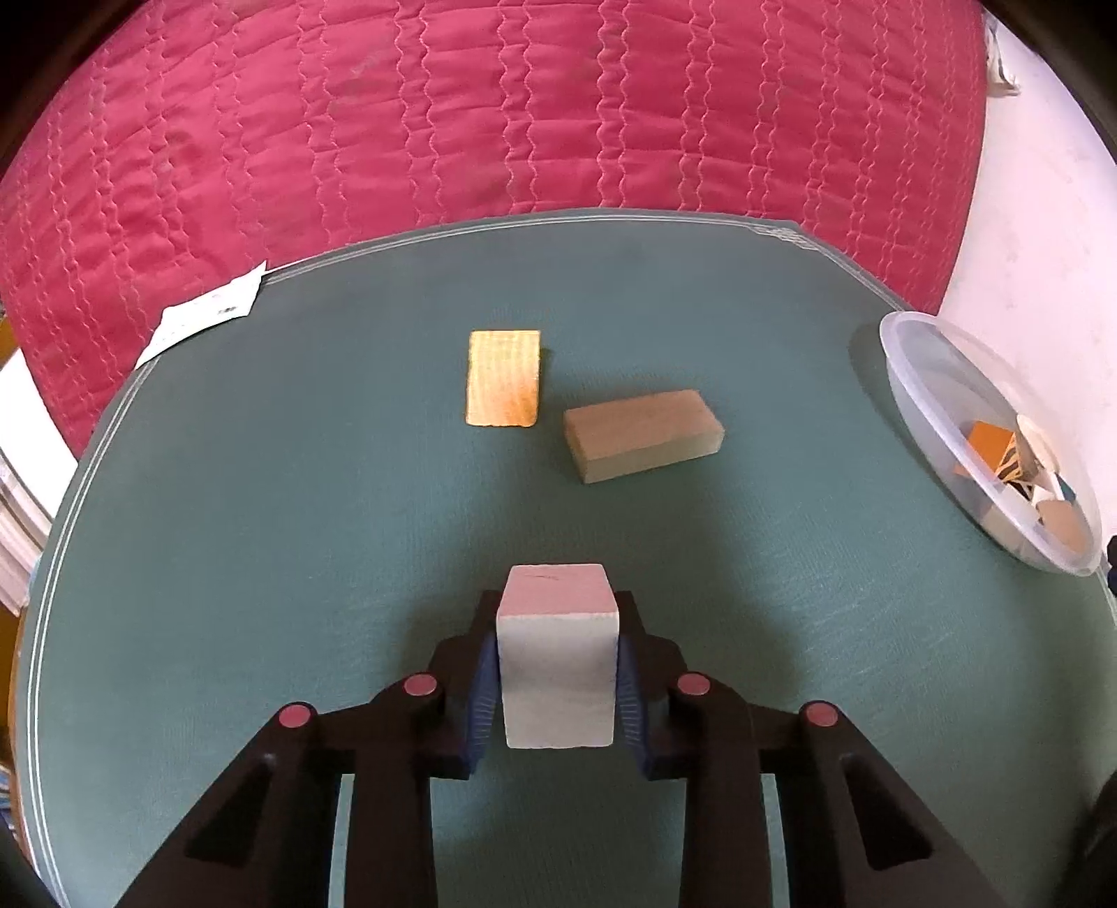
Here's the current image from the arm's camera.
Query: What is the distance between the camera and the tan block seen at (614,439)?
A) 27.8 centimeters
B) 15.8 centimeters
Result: B)
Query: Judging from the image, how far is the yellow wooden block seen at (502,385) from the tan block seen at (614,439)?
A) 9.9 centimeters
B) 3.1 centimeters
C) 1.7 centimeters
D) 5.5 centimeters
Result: D)
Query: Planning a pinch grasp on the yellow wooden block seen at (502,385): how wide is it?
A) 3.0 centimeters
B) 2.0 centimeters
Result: A)
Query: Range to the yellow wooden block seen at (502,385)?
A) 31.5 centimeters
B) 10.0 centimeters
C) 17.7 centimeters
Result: C)
